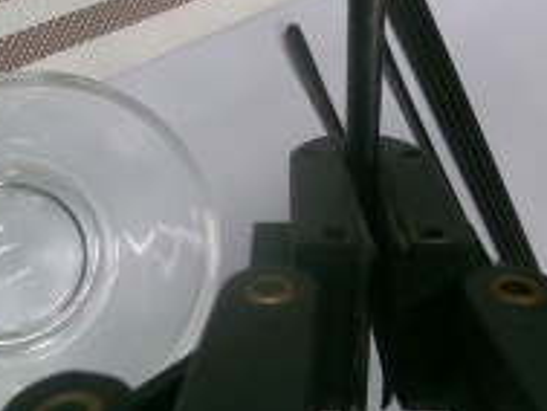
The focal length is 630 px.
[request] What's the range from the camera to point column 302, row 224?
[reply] 3.4 inches.
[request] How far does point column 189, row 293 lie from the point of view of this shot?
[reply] 9.0 inches.
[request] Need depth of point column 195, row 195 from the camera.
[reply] 5.7 inches.
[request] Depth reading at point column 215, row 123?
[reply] 9.5 inches.
